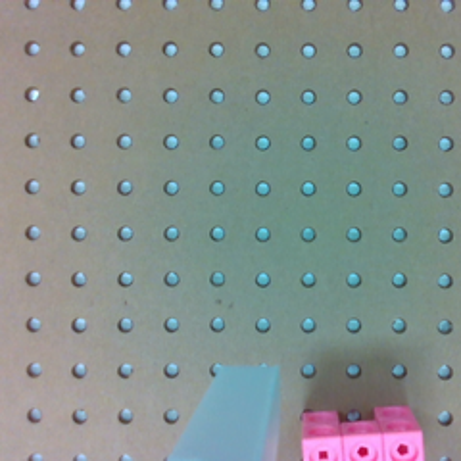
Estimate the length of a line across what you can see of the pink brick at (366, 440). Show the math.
Real size: about 1.9 cm
Endpoints: (342, 440), (383, 440)
Size in the image = 383 - 342 = 41 px
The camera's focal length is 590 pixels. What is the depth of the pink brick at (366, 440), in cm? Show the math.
Distance from the camera = focal length * real size / size in the image = 590 * 1.9 / 41 = 27.3 cm
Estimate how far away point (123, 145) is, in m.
0.321
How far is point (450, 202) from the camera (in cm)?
32.0
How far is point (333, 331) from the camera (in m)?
0.322
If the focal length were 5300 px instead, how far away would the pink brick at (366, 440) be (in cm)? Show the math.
Distance from the camera = focal length * real size / size in the image = 5300 * 1.9 / 41 = 245.6 cm
